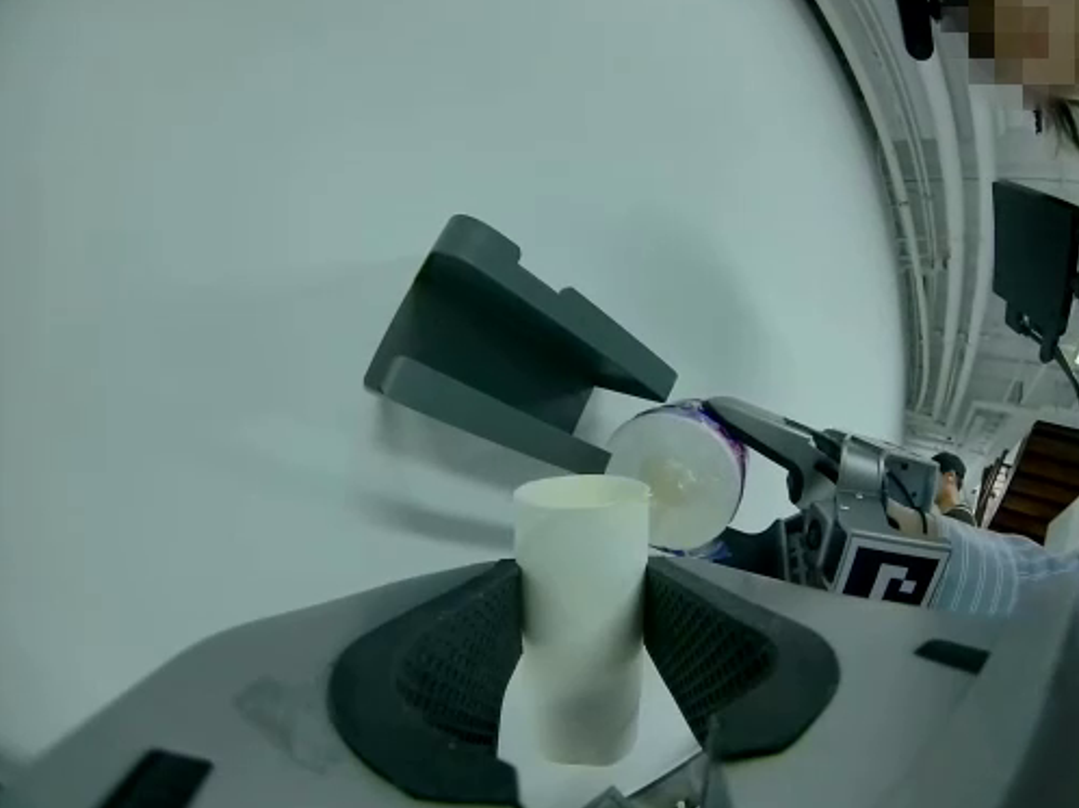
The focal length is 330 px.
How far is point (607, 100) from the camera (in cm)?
24.4
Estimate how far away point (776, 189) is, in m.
0.42
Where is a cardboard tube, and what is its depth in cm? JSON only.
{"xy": [581, 527], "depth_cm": 8.1}
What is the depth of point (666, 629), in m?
0.08
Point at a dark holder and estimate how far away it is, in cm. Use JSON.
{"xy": [486, 352], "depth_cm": 23.0}
